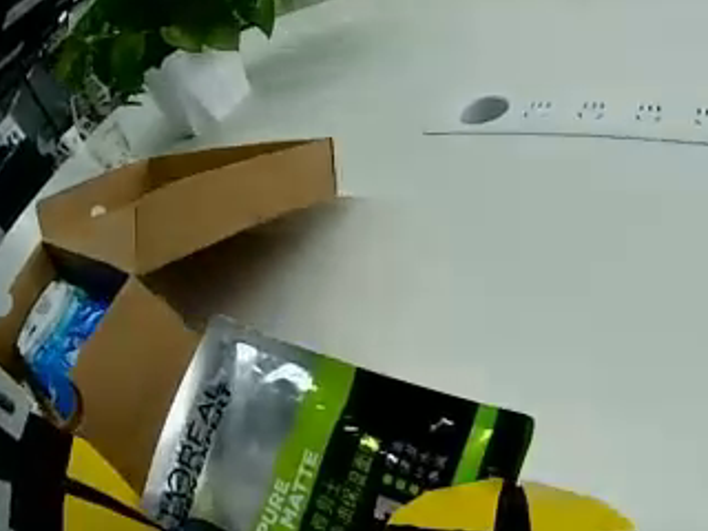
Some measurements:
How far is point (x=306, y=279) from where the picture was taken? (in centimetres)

~30.2 centimetres

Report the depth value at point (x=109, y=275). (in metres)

~0.233 metres

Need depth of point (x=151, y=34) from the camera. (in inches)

~19.6 inches

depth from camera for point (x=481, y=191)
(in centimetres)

~28.4 centimetres

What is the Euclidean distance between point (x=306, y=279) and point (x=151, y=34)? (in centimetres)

~42.2 centimetres

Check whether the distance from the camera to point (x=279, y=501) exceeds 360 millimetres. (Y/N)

N

